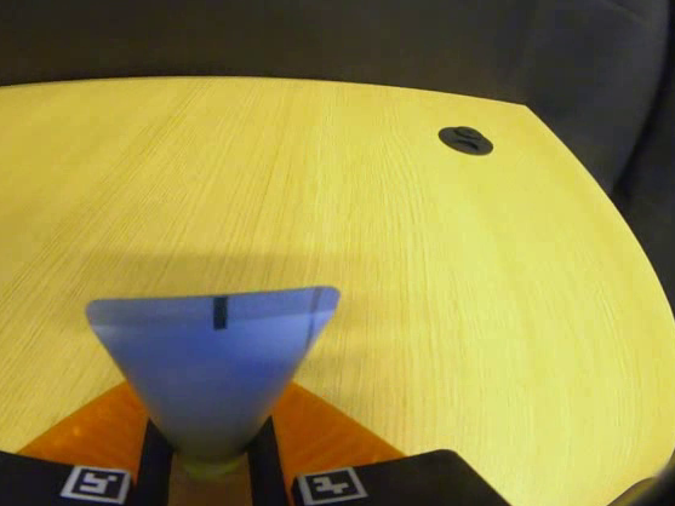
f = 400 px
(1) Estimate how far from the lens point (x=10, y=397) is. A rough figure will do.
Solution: 13 cm.
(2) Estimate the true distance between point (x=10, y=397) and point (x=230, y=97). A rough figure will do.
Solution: 38 cm.
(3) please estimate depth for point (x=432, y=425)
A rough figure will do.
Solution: 16 cm.
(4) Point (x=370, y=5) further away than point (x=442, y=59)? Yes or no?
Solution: No.
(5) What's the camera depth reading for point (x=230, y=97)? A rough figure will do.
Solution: 38 cm.
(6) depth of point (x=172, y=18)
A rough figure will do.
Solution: 33 cm.
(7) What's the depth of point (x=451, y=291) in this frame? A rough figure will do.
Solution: 22 cm.
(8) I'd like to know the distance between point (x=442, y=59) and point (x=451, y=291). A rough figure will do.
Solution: 33 cm.
